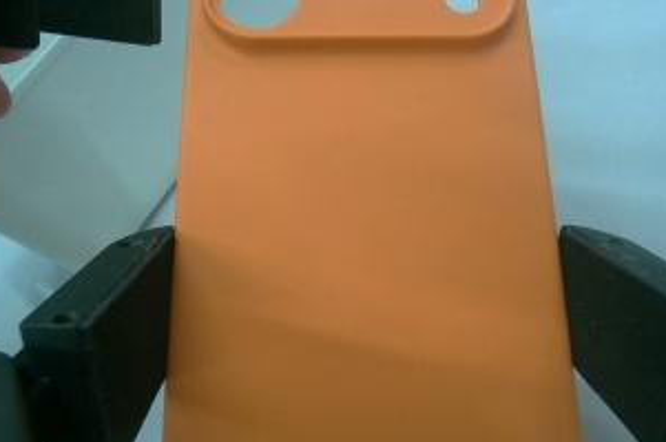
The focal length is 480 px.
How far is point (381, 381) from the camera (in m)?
0.079
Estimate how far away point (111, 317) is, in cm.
6.6
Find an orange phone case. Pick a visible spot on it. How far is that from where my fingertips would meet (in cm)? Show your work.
Where the fingertips would meet: at (368, 302), depth ≈ 11.2 cm
Orange phone case: at (372, 394), depth ≈ 7.9 cm
Ahead = object depth - fingertip depth = 7.9 - 11.2 = -3.3 cm
Right of the fingertips ≈ -0.2 cm
Down from the fingertips ≈ 1.3 cm
Total distance = √(ahead² + right² + down²) = √((-3.3)² + (-0.2)² + 1.3²) = 3.6 cm
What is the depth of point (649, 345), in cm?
6.9
